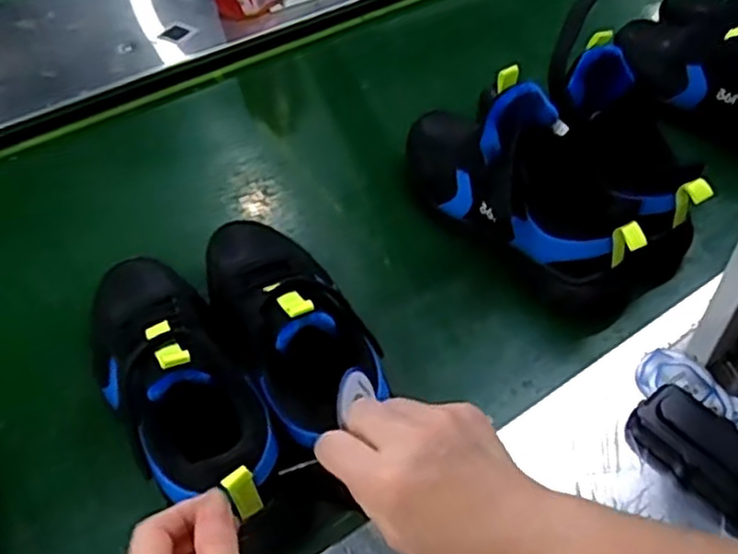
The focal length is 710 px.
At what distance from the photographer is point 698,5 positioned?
0.807m

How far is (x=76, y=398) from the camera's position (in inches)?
23.95

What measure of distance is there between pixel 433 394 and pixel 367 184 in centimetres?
26.8

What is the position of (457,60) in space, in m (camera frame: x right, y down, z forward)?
(0.106, -0.258, 0.850)

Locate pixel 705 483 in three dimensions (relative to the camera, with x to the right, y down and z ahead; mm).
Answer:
(235, 144, 471)

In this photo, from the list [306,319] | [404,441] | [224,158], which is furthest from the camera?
[224,158]

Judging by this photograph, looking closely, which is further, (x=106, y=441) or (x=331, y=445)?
(x=106, y=441)

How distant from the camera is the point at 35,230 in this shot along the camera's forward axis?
0.727 metres

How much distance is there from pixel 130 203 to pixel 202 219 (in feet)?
0.257

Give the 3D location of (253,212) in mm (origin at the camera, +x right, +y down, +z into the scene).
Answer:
(-114, -64, 731)

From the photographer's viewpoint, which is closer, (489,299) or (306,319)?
(306,319)

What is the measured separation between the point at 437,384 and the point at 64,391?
30.8cm

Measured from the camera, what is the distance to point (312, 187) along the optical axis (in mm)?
750

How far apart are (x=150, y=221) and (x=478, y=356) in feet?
1.169

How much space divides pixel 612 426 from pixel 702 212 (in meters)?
0.296

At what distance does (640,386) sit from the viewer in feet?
1.770

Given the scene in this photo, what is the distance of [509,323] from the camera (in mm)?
619

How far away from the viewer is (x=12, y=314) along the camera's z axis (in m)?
0.671

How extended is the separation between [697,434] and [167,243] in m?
0.506

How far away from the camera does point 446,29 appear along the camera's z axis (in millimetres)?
904

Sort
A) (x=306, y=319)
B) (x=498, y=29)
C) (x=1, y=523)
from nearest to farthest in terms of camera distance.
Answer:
(x=306, y=319), (x=1, y=523), (x=498, y=29)

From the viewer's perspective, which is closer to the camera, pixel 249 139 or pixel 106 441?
pixel 106 441

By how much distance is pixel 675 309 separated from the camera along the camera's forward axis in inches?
24.36
